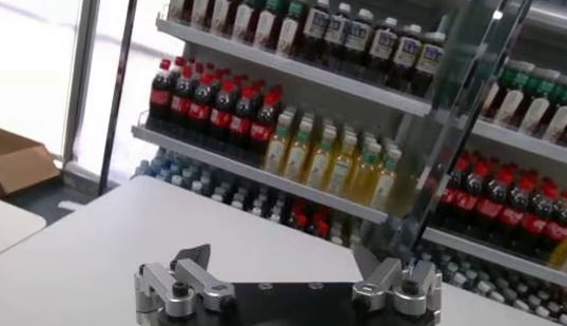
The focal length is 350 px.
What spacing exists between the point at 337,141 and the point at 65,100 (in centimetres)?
161.9

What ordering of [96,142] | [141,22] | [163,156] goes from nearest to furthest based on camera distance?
[163,156], [141,22], [96,142]

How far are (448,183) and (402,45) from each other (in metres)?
0.44

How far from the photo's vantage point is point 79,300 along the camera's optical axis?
0.36 metres

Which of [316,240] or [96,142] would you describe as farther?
[96,142]

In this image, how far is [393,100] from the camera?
3.431ft

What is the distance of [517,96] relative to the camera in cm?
105.0

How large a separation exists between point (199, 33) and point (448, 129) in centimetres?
77.5

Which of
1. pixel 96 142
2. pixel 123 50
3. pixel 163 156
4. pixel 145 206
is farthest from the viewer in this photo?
pixel 96 142

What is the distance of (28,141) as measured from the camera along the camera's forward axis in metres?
1.96

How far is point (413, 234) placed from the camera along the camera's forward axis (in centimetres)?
103.3

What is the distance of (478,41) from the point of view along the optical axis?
0.91m

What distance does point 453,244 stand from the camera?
1113 millimetres

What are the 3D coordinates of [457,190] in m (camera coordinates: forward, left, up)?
(1.099, -0.535, -0.085)

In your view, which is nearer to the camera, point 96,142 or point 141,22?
point 141,22

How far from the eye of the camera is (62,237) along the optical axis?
437mm

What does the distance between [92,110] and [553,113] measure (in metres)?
2.04

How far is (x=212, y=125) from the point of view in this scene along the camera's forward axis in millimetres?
1125

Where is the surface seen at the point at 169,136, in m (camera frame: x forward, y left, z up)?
(1.130, 0.379, 0.087)

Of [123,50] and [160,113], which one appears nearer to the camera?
[123,50]

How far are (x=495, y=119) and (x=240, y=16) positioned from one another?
834 millimetres

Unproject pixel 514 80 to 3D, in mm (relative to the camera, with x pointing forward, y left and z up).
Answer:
(1053, -675, 240)

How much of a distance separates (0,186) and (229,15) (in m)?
1.53
